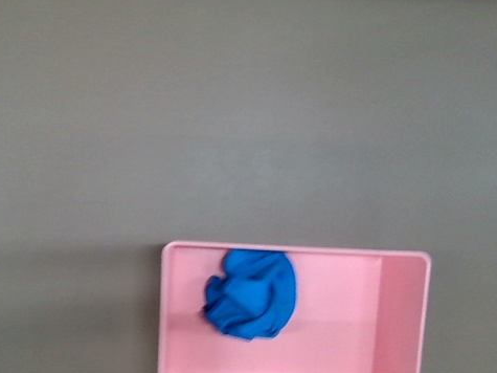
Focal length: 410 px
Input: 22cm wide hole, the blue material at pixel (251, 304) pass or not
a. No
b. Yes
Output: b
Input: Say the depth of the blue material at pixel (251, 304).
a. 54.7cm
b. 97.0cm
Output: a
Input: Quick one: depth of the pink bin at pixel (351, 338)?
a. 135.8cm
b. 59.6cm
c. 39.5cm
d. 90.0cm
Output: b
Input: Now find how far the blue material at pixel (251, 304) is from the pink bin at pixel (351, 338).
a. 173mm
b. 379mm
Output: a
